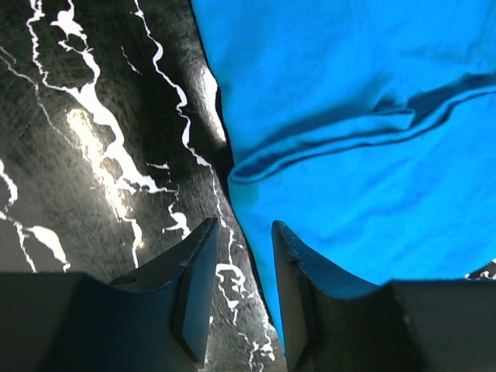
**Question:** Project the fingertip-to-blue material vector onto the approach axis: how long is it? Tell me briefly.
**Answer:** 6.0 centimetres forward.

**Question:** If the jaws kept going straight ahead, would they pass within 4.9 centimetres of the blue material? (yes/no)
**Answer:** No

